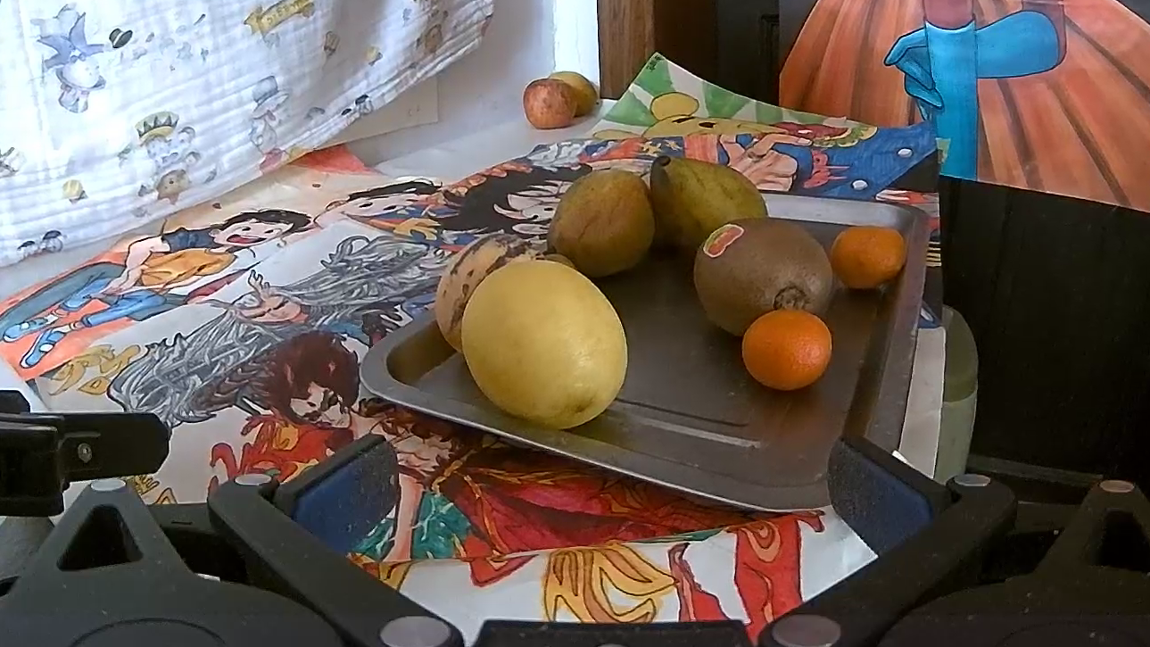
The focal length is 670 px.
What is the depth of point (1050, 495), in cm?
93.3
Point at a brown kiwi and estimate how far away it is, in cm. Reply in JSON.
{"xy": [756, 267], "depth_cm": 26.2}
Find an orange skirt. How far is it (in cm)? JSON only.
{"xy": [1087, 126], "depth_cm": 73.2}
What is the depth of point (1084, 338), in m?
0.836
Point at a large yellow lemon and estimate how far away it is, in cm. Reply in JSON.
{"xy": [542, 340], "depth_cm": 21.0}
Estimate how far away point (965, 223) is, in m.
0.874
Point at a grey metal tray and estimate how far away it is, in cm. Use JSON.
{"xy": [691, 424], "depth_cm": 23.2}
